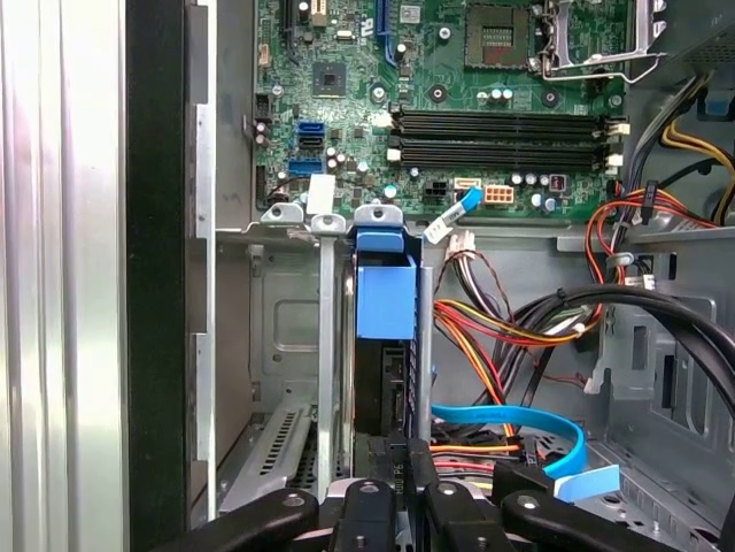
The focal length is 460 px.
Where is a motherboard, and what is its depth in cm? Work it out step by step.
Position in the image: (422, 102)
Edge pixels: (255, 110), (623, 110)
Apparent size = 623 - 255 = 368 px
Physical size ~ 24.8 cm
Distance = focal length * physical size / apparent size = 460 * 24.8 / 368 = 31.0 cm
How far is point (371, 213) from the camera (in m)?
0.16
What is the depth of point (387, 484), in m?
0.13
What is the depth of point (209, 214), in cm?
15.4
